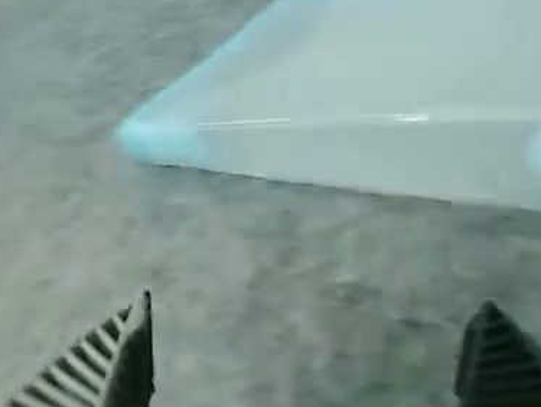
Prompt: Does the surface at [442, 373] sit beyond the 20 inches mark from the camera?
A. No
B. Yes
Response: A. No

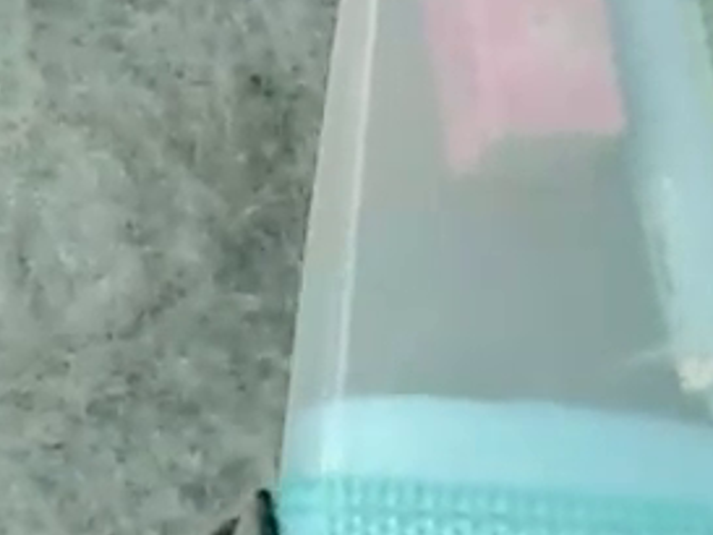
Prompt: Does the surface at [382, 267] sit beyond the 10 inches mark from the camera?
A. Yes
B. No
Response: B. No

